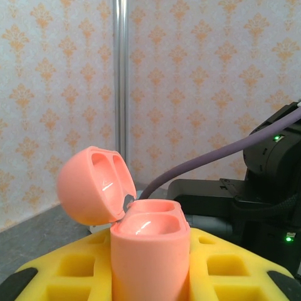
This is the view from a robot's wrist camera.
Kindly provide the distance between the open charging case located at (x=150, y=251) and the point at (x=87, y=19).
773 millimetres.

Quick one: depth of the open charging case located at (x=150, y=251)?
56 millimetres.

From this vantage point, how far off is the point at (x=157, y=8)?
734 millimetres.

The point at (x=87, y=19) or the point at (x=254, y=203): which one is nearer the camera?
The point at (x=254, y=203).

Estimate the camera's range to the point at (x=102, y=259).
67 millimetres.

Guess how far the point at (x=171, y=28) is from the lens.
723 millimetres.

